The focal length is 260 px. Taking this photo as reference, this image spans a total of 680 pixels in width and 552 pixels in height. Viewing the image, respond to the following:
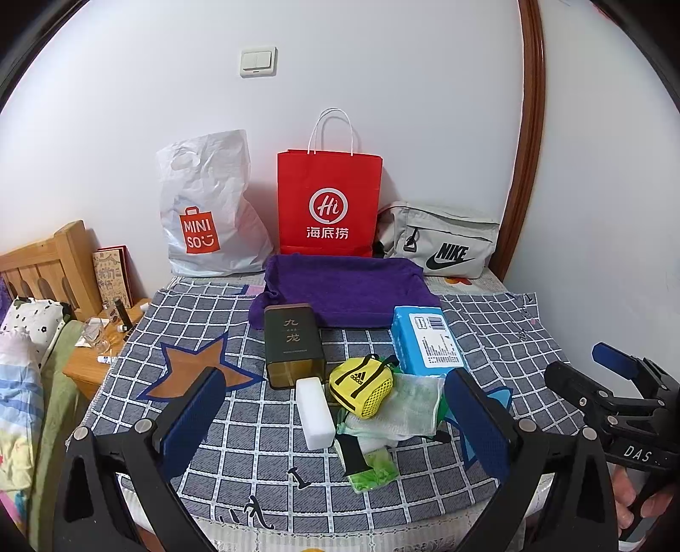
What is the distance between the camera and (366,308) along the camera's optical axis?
0.512 meters

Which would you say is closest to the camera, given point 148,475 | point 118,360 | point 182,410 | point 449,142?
point 148,475

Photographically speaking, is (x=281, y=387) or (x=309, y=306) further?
(x=309, y=306)

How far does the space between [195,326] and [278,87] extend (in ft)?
1.894

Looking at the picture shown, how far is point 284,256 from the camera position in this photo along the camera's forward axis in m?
0.593

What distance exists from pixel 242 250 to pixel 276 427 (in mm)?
376

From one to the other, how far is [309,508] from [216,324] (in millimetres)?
348

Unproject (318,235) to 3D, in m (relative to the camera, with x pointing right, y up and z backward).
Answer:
(-0.041, 0.139, -0.593)

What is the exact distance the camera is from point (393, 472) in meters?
0.240

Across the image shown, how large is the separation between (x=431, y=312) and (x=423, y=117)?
0.517m

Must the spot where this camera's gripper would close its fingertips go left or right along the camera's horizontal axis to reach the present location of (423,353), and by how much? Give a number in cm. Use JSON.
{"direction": "right", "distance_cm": 12.5}

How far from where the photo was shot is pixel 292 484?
0.236 meters

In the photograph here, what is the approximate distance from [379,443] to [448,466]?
0.107 meters

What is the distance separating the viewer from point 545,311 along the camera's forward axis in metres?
0.600

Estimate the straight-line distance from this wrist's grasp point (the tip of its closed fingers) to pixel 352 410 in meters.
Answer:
0.177

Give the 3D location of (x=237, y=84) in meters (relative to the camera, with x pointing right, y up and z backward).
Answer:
(-0.241, 0.520, -0.452)

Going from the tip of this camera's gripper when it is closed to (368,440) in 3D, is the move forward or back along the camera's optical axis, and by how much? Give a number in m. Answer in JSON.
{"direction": "forward", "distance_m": 0.135}

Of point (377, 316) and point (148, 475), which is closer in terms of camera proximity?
point (148, 475)

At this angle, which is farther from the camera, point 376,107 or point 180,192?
point 376,107

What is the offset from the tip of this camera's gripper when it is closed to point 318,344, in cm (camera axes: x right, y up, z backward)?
(-2.3, -3.1, -21.8)

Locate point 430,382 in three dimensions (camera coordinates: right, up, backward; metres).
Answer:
(0.111, -0.102, -0.279)

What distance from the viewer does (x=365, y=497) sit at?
0.231 m

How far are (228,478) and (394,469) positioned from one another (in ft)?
0.630

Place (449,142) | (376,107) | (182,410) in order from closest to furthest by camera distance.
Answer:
(182,410), (376,107), (449,142)

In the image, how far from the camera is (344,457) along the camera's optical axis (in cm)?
24.6

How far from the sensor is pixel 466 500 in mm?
214

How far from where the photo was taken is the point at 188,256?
0.510m
